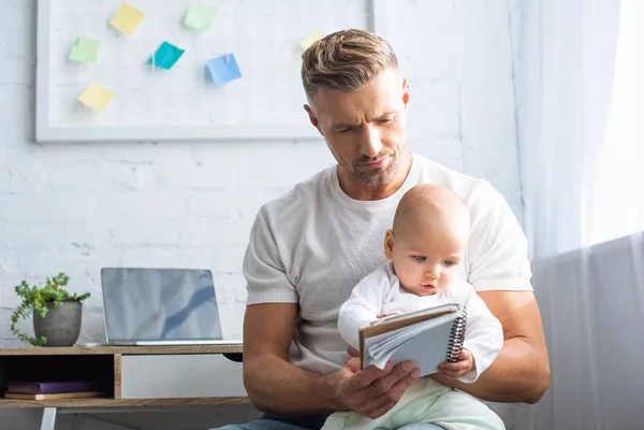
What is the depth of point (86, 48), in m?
2.77
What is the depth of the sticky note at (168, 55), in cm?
276.2
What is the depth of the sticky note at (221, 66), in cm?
276.2
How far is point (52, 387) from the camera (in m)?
2.32
